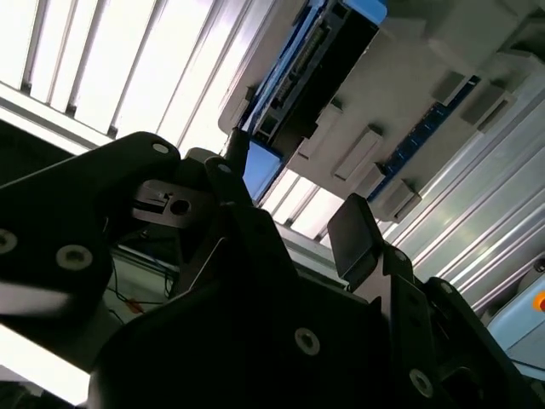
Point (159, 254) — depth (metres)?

1.177 metres

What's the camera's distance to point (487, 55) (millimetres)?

147 millimetres

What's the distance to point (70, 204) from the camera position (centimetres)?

7.1 centimetres

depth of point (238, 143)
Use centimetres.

13.8 centimetres

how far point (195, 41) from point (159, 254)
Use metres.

1.009 metres

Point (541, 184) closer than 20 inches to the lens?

yes

